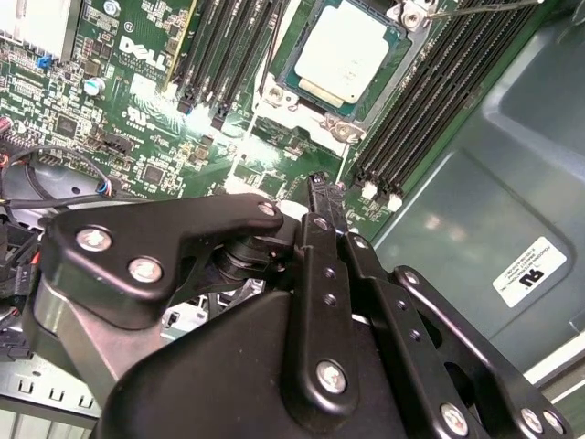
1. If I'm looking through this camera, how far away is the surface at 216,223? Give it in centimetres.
9.8 cm
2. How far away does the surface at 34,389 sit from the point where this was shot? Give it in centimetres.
23.3 cm
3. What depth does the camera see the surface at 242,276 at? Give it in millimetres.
114 mm
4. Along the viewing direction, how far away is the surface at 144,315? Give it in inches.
2.7 in
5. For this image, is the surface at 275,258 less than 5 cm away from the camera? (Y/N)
N
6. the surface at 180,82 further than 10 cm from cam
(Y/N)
Y
